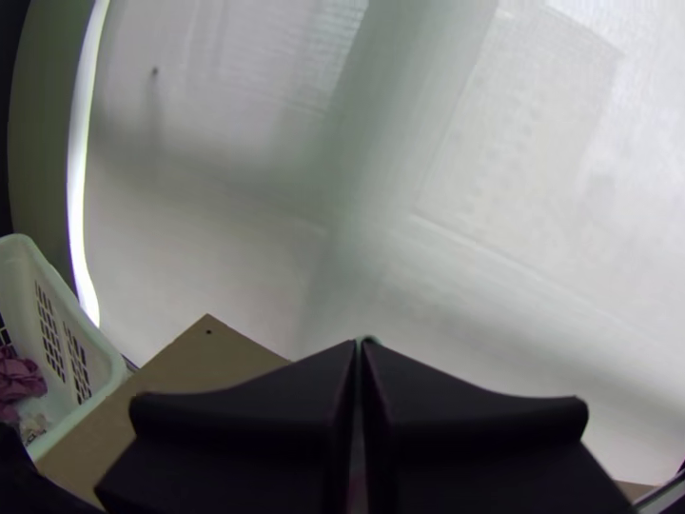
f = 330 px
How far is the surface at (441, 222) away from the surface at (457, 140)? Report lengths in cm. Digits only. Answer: 8.6
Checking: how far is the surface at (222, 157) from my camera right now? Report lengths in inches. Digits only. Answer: 14.4
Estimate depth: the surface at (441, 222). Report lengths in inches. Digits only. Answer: 12.8
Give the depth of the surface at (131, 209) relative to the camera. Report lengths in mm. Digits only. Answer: 445
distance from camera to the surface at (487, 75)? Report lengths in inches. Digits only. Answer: 10.1
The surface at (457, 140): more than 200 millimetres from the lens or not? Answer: yes
